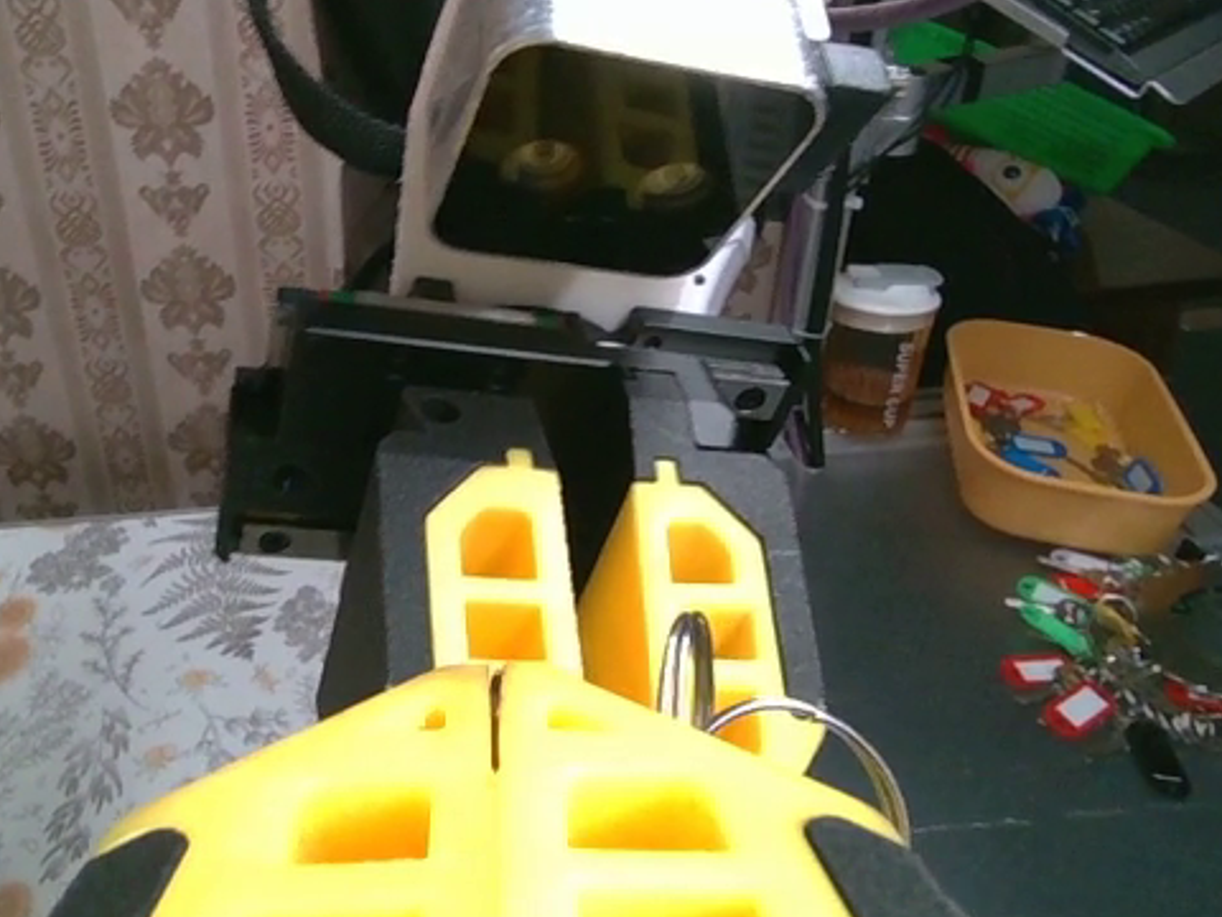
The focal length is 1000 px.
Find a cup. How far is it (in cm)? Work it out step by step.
Position in the image: (887, 304)
Endpoints: (866, 433), (892, 265)
Size in pixels = √((892 - 866)² + (433 - 265)²) = 170 px
Real size ≈ 14.5 cm
Distance = focal length × real size / size in pixels = 1000 × 14.5 / 170 = 85.3 cm
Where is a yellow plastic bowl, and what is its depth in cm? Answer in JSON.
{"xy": [989, 350], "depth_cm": 88.4}
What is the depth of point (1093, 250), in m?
1.27
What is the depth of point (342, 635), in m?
0.14
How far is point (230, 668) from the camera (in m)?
0.63
